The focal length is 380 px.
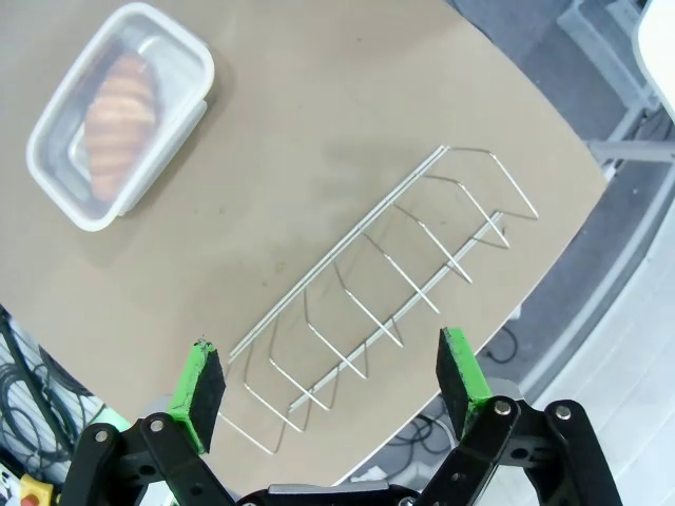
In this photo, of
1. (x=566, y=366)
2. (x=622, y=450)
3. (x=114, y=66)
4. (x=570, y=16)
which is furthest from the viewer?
(x=566, y=366)

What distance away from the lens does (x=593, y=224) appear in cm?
128.3

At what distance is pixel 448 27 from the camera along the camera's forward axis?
1.052ft

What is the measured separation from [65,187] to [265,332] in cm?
25.2

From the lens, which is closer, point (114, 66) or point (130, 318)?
point (114, 66)

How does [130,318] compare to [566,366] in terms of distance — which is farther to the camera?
[566,366]

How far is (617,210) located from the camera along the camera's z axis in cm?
127.8

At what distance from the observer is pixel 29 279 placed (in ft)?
1.18

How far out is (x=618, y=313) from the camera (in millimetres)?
1249

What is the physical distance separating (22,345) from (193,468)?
0.71 metres

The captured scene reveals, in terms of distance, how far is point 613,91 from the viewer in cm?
116.6

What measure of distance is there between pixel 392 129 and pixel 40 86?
1.309ft

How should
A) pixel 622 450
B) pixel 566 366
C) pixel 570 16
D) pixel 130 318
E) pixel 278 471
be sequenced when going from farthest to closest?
pixel 566 366 > pixel 570 16 > pixel 622 450 > pixel 278 471 > pixel 130 318

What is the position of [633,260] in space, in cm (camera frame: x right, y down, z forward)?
(125.4, -0.2, 129.2)

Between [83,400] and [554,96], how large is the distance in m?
1.64

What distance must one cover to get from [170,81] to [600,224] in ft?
5.09

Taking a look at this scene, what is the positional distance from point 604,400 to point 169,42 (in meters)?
1.52

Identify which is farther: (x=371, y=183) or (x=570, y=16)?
(x=570, y=16)

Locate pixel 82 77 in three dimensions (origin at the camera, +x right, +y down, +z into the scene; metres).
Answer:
(-0.237, -0.171, 0.271)

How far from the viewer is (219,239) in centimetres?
35.9

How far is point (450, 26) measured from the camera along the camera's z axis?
321 mm

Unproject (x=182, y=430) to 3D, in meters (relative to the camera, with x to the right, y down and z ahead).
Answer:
(-0.044, 0.048, 0.095)

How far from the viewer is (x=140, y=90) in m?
0.30
